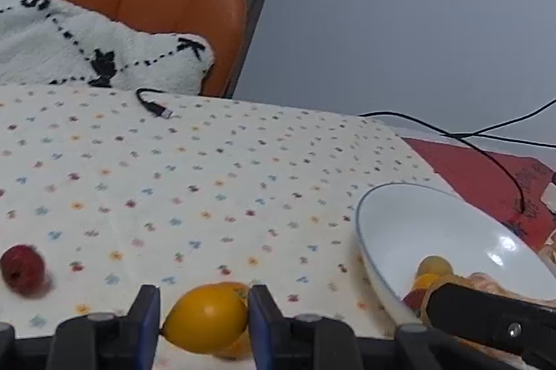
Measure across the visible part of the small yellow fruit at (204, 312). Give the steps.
True size ≈ 2.3 cm
Edge pixels: (204, 285), (204, 353)
Size in the image = 353 − 285 = 68 px
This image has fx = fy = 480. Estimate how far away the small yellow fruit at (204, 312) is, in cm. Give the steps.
Distance from the camera = focal length × true size / size in the image = 480 × 2.3 / 68 = 16.2 cm
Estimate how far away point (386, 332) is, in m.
0.287
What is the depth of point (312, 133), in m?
0.524
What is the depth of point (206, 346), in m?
0.149
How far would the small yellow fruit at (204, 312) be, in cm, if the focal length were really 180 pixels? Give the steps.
Distance from the camera = focal length × true size / size in the image = 180 × 2.3 / 68 = 6.1 cm
